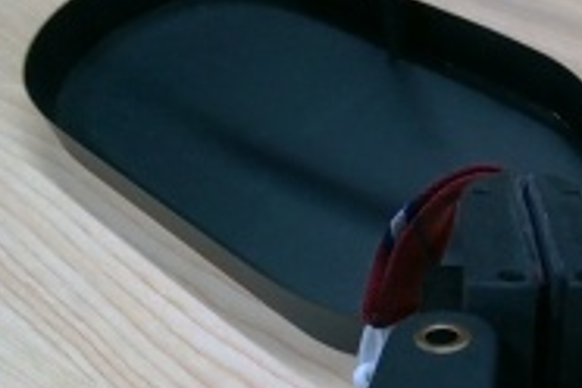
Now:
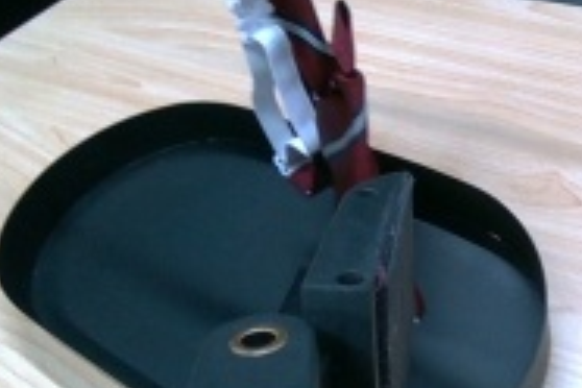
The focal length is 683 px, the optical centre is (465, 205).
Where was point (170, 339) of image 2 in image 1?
[202, 174]
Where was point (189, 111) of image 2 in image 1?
out of view
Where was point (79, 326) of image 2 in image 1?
[106, 152]
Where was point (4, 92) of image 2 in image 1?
out of view
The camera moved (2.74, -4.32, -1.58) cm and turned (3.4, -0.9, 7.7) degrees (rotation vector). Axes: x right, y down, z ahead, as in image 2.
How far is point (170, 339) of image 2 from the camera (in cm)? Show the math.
Same point in image 1: (202, 174)
Lens distortion: small
Corrected for the turn = (202, 174) rotated by (-3.4, 0.9, -7.7) degrees = (215, 249)
Shift in y = 249 − 339 = -90 px
Pixels from centre = 249 − 205 = 44 px
Depth = (focal length × move down − pixels from centre × move ahead) / shift = (683 × (-4.32) − 44 × (-1.58)) / (-90) = (-2950.56 − (-69.52)) / (-90) = -2881.04 / (-90) = 32.0 cm
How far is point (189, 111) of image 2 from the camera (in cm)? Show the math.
Same point in image 1: out of view, so can't triangulate
Depth by eye ≈ 40.3 cm
